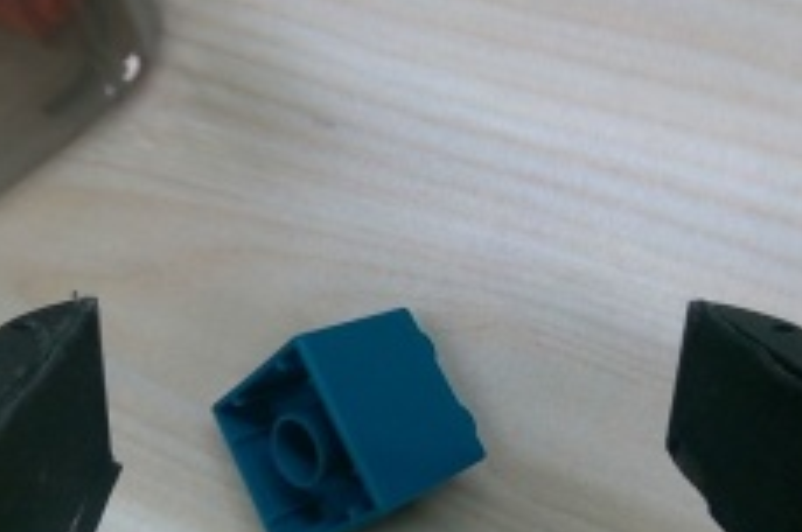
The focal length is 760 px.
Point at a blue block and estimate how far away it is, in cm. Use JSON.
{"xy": [344, 421], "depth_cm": 12.3}
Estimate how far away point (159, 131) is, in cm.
17.2
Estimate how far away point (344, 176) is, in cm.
16.6
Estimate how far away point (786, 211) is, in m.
0.156
